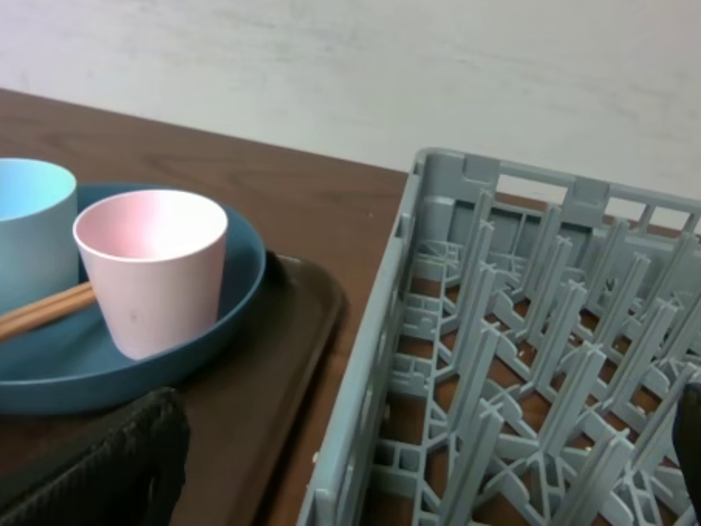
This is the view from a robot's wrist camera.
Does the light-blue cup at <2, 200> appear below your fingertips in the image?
No.
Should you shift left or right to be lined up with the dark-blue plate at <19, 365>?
Left.
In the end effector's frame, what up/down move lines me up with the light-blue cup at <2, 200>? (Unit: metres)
Down 0.028m.
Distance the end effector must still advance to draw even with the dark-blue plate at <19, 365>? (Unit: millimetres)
151mm.
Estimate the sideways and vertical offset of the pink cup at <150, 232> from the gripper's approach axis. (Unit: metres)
Left 0.166m, down 0.049m.
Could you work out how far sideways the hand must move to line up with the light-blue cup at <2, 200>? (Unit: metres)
Left 0.252m.
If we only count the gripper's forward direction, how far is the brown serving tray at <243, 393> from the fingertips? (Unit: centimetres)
15.8cm.
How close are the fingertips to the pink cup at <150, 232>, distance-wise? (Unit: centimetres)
27.1cm.
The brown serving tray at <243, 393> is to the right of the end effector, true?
No.
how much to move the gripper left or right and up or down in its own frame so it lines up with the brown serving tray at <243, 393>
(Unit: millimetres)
Left 104mm, down 129mm.
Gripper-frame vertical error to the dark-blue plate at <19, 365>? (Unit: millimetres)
Down 106mm.
